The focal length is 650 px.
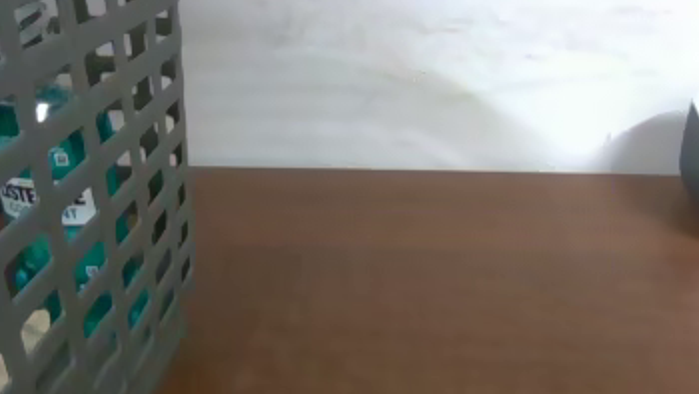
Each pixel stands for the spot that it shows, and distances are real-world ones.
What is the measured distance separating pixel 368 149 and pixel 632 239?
262 millimetres

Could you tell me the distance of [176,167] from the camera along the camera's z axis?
0.33 m

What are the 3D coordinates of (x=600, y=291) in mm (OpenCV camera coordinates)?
(171, 64, 432)

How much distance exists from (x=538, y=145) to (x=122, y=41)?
0.45 meters

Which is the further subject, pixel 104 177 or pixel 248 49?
pixel 248 49

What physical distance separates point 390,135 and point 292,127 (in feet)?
0.32

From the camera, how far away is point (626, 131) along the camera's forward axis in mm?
596

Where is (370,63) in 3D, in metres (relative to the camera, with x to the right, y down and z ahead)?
(0.020, -0.121, 0.606)

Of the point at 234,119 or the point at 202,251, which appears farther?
the point at 234,119

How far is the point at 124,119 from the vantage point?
0.854 ft

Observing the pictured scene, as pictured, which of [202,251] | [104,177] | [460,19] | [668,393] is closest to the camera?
[104,177]

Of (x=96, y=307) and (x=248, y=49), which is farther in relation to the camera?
(x=248, y=49)

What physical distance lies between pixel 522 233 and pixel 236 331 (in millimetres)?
237

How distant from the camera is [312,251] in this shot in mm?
503

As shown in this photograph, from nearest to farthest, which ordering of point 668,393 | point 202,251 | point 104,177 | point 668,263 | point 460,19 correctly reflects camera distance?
point 104,177 → point 668,393 → point 668,263 → point 202,251 → point 460,19

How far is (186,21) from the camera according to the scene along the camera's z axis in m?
0.62

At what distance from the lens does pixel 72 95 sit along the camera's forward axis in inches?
8.61

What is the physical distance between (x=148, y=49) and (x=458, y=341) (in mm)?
241

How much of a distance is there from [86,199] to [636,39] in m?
0.49

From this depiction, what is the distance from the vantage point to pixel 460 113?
61.4 cm

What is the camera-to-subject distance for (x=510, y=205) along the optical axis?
558 mm

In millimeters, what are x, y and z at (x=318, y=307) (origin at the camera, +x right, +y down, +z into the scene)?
(-20, 74, 435)

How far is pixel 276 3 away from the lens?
597mm
